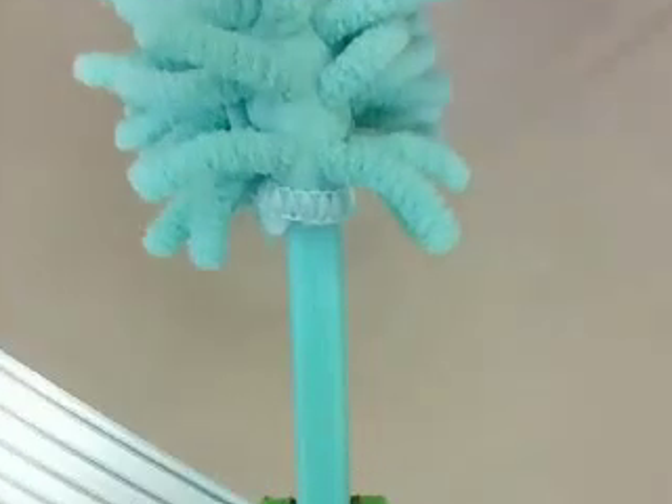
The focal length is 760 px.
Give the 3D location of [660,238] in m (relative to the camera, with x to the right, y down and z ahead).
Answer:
(0.177, -0.010, 0.390)

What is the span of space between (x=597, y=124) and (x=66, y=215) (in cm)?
26.2

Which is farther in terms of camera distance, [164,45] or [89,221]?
[89,221]

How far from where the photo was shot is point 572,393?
420 mm

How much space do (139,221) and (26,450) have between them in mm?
303

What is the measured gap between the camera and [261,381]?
39.0cm

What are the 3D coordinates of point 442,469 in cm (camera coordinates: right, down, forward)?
(6.3, 12.6, 42.8)

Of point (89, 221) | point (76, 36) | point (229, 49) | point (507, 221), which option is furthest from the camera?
point (507, 221)

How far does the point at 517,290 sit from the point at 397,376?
7.8 centimetres

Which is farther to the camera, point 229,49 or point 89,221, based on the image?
point 89,221

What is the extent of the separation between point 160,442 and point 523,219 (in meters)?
0.23

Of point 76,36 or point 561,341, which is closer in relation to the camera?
point 76,36

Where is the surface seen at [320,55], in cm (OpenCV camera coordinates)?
(-0.2, -3.0, 11.4)

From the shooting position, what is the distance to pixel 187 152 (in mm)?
115

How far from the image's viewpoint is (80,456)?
1.824ft

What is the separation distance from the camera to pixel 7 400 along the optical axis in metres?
0.53

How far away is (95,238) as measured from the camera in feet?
1.14

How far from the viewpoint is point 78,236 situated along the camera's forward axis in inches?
13.65

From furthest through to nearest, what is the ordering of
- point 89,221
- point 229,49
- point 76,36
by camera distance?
point 89,221 → point 76,36 → point 229,49

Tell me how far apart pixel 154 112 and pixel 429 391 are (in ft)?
1.03

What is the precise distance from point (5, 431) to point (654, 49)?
0.52 meters

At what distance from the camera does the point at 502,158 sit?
1.184 ft

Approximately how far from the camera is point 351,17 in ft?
0.37
